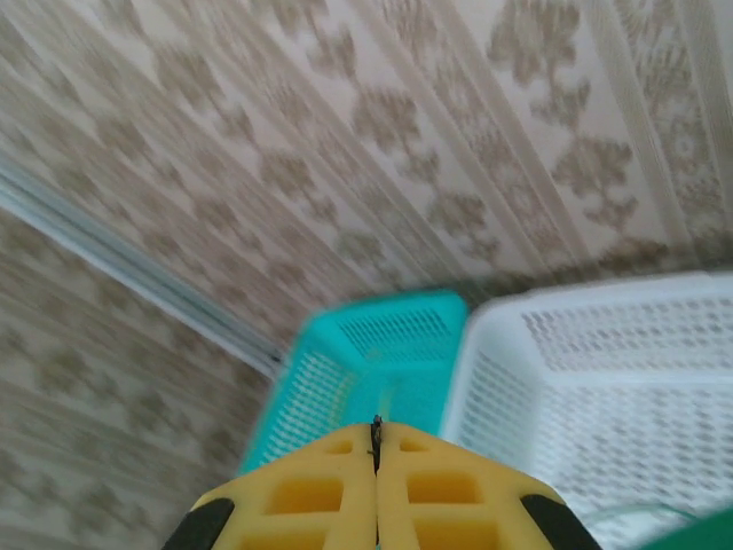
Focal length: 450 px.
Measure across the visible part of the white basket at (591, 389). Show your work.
True span ≈ 20.3 cm
Edge pixels: (587, 285), (587, 521)
Span in pixels = 521 − 285 = 236 px
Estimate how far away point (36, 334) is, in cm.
59.9
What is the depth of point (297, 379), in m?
0.601
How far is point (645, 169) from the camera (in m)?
0.398
